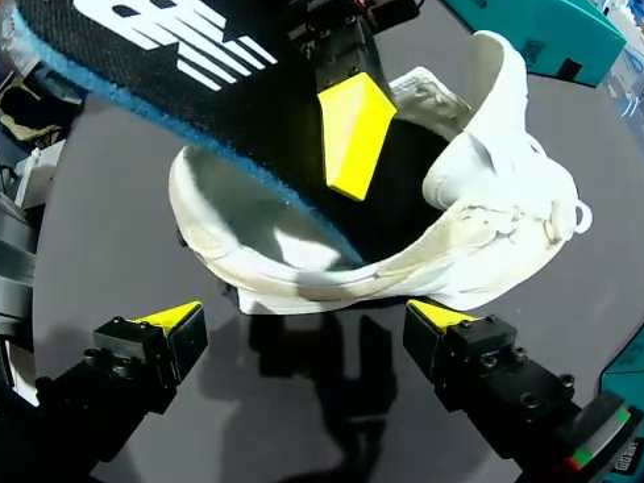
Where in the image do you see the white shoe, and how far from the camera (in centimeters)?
(462, 233), 9.5 centimeters

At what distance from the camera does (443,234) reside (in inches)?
3.68

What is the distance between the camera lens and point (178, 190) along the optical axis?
3.64 inches

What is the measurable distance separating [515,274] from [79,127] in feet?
1.633

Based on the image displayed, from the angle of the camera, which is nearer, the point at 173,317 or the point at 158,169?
the point at 173,317

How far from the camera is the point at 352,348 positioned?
7.26 inches

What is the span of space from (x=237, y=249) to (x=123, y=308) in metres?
0.170

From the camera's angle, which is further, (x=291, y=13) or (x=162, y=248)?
(x=162, y=248)

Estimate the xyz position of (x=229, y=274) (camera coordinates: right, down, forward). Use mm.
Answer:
(-38, 14, 111)

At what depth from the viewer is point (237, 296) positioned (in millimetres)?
196

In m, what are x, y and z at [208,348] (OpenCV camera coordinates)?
(-0.081, 0.081, 0.184)

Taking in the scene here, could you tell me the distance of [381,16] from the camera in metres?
0.103

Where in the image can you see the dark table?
(273, 465)

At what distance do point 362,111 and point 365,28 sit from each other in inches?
1.93

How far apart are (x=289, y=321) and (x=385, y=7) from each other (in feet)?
0.655

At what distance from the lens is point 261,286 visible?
11.3cm

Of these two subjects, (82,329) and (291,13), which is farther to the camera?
(82,329)

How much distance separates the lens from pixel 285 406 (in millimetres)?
173

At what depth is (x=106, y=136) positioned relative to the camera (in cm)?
24.3
